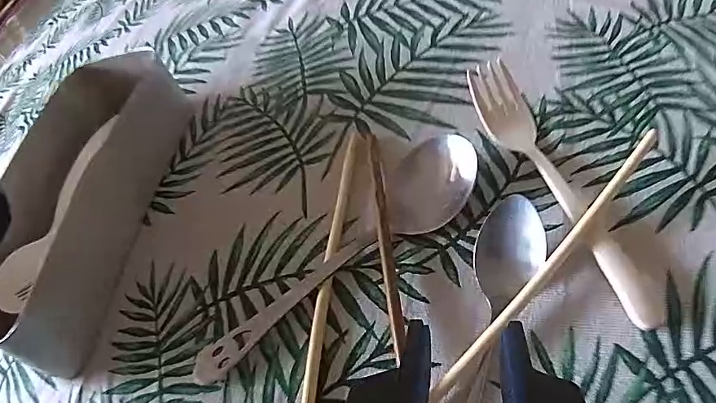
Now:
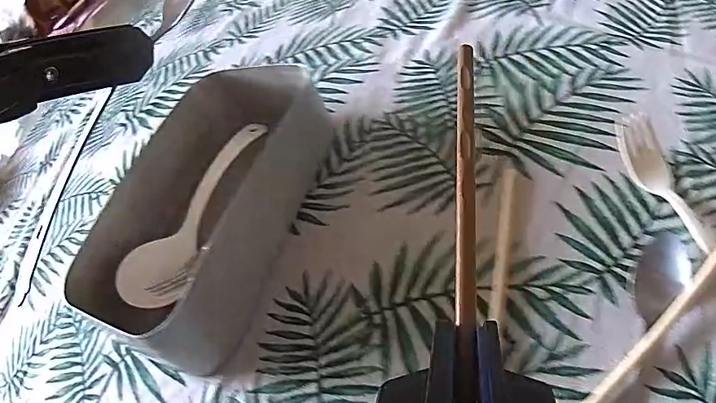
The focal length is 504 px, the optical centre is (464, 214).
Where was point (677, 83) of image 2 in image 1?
[554, 25]
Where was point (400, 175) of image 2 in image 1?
[246, 153]
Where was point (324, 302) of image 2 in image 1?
[167, 295]
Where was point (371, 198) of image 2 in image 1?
[217, 181]
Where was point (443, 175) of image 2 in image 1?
[287, 149]
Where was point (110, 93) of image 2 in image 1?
[14, 96]
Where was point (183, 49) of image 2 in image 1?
[79, 44]
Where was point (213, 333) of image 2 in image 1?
[67, 334]
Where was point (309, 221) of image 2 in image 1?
[160, 210]
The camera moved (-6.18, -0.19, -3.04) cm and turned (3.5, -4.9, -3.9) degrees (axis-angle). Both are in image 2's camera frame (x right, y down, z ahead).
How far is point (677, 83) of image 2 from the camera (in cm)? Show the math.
In image 1: (554, 25)
Lens distortion: too large to triangulate
Depth ≈ 32.6 cm
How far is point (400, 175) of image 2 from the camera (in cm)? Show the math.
In image 1: (246, 153)
Lens distortion: too large to triangulate
Depth ≈ 31.8 cm
